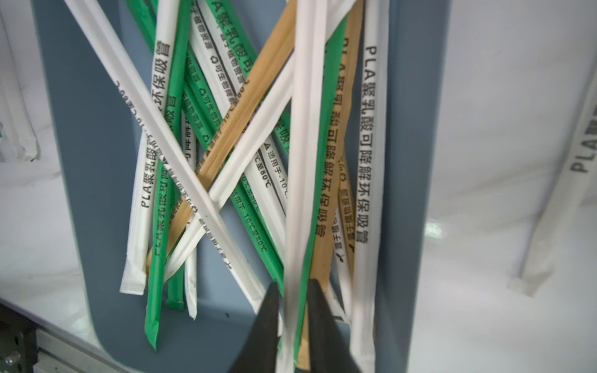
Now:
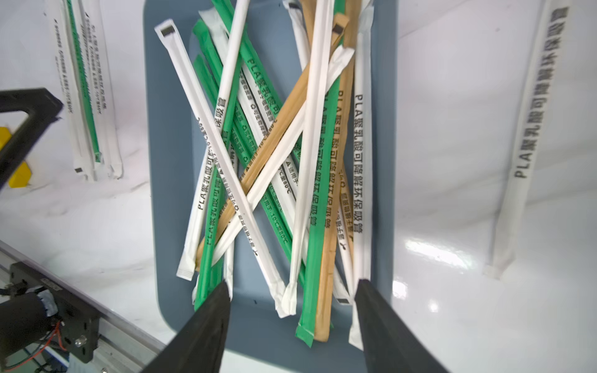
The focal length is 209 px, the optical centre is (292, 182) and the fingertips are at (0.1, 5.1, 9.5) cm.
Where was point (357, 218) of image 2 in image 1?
[361, 224]
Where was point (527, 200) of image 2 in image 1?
[582, 200]
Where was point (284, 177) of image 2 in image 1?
[261, 164]
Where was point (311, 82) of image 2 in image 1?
[301, 24]
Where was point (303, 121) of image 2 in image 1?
[291, 84]
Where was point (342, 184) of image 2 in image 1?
[342, 177]
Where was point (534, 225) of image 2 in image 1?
[583, 231]
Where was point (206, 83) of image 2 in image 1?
[138, 18]
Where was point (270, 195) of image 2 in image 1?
[243, 188]
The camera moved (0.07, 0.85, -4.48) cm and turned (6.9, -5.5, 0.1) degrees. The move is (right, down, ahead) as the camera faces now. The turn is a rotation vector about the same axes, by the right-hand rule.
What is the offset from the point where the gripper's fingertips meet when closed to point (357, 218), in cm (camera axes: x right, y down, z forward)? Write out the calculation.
Same point in image 1: (361, 224)
Lens distortion: small
Without the rotation = (361, 224) rotated by (-6.9, 5.5, -0.1) degrees = (387, 253)
Disparity in y = 253 − 218 = 35 px
Pixels from centre = 253 − 182 = 71 px
Depth = (focal length × move down − pixels from centre × move ahead) / disparity = (209 × 0.85 − 71 × (-4.48)) / 35 = (177.65 − (-318.08)) / 35 = 495.73 / 35 = 14.2 cm
Right of the camera = (x − centre x) × depth / focal length = (357 − 292) × 14.2 / 209 = 4.4 cm
Down from the camera = (y − centre y) × depth / focal length = (218 − 182) × 14.2 / 209 = 2.4 cm
From the fingertips = (right, down, depth) − fingertips = (4.4, 2.4, 14.2) − (0.1, 5.1, 9.5) = (4.3, -2.7, 4.7) cm
Would closing now pinch that exact spot? no
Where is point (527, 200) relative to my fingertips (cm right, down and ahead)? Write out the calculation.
Same point in image 1: (582, 200)
Lens distortion: small
Without the rotation = (582, 200) rotated by (-6.9, 5.5, -0.1) degrees = (657, 230)
Disparity in x = 657 − 527 = 130 px
Pixels from centre = 657 − 292 = 365 px
Depth = (focal length × move right − pixels from centre × move ahead) / disparity = (209 × 0.07 − 365 × (-4.48)) / 130 = (14.63 − (-1635.2)) / 130 = 1649.83 / 130 = 12.7 cm
Right of the camera = (x − centre x) × depth / focal length = (527 − 292) × 12.7 / 209 = 14.3 cm
Down from the camera = (y − centre y) × depth / focal length = (200 − 182) × 12.7 / 209 = 1.1 cm
From the fingertips = (right, down, depth) − fingertips = (14.3, 1.1, 12.7) − (0.1, 5.1, 9.5) = (14.2, -4.0, 3.2) cm
Would closing now pinch that exact spot? no
